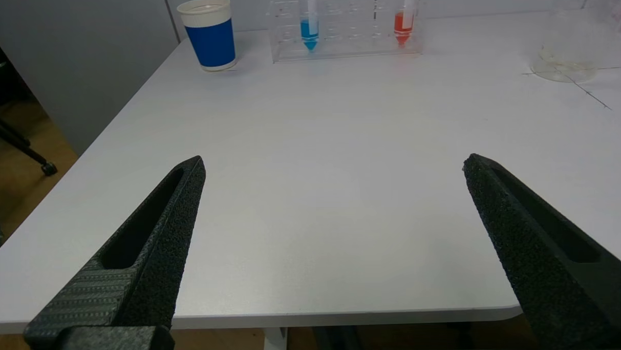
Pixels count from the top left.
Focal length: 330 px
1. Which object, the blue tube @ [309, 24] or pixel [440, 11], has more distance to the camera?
pixel [440, 11]
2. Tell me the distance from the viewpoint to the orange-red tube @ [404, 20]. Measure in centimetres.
56.4
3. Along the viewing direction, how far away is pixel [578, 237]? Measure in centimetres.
7.7
